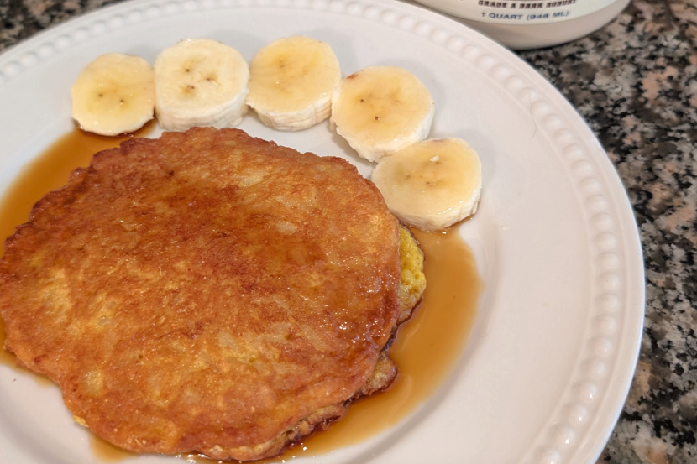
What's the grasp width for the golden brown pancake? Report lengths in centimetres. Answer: 11.6
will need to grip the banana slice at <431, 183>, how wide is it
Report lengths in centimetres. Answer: 3.2
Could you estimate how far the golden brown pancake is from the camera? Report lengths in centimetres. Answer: 26.9
